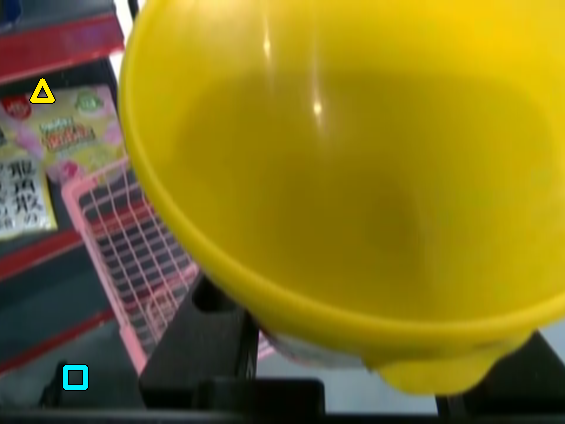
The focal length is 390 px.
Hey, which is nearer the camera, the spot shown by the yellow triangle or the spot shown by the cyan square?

spot shown by the yellow triangle

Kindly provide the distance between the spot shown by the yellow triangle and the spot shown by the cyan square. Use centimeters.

81.3

